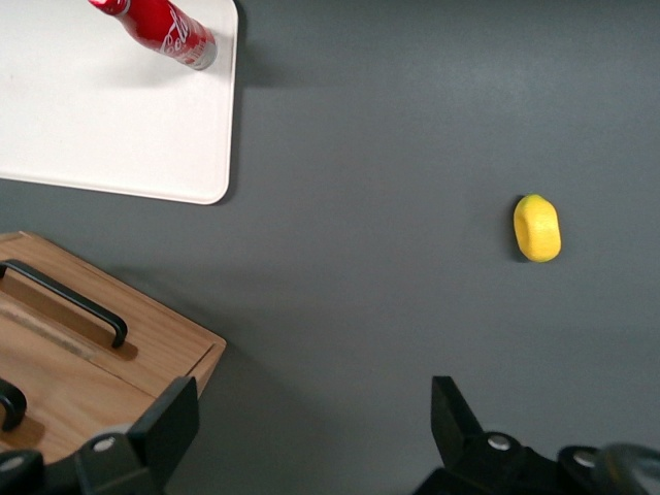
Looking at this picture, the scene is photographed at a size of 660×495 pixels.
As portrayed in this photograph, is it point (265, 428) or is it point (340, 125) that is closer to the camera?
point (340, 125)

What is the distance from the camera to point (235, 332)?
0.587m

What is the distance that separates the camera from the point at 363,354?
57.9 cm

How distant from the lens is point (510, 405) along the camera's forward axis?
0.580 meters

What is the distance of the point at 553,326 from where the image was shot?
0.546m

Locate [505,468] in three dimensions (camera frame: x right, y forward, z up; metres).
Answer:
(0.037, 0.085, -0.048)

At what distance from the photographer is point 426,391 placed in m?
0.585

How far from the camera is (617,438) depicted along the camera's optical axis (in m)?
0.580

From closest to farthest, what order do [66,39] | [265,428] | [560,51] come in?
[560,51] → [66,39] → [265,428]

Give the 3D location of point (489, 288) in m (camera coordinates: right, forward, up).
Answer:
(0.211, 0.541, -0.055)

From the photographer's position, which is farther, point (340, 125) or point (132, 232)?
point (132, 232)

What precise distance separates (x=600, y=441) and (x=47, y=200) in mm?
880

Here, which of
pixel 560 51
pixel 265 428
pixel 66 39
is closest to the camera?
pixel 560 51

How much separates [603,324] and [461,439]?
1.815 feet

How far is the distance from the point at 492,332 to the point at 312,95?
402 millimetres

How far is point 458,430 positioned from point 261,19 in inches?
20.40

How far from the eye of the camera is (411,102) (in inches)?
19.41

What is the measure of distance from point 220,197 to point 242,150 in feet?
0.232

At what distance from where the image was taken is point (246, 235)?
551mm

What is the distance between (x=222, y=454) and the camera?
641mm

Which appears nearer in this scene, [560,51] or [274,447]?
[560,51]

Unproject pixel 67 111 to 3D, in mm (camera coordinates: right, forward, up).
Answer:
(-360, 530, 183)

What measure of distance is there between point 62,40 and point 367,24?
1.290 feet
